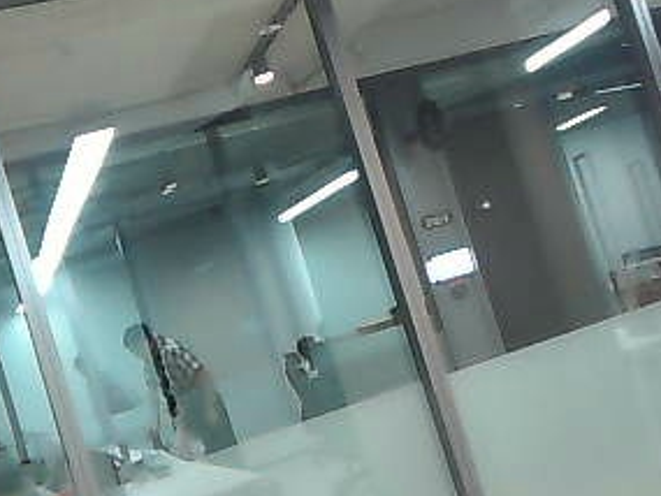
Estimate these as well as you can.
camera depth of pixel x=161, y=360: 3.2 m
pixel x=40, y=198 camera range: 3.1 m
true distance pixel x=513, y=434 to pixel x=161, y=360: 1.1 m
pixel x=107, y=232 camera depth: 3.2 m
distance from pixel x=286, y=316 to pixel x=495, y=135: 1.0 m
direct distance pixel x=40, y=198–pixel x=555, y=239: 1.7 m
